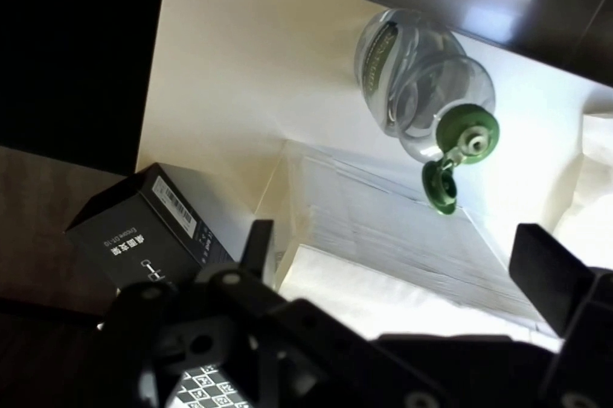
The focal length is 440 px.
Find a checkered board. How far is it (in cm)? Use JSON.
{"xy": [205, 388], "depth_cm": 49.3}
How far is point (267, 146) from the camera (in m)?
0.450
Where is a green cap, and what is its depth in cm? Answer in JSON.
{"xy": [467, 126], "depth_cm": 21.8}
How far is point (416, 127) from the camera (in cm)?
25.5
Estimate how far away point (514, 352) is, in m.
0.092
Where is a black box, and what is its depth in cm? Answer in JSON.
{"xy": [138, 230], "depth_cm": 41.1}
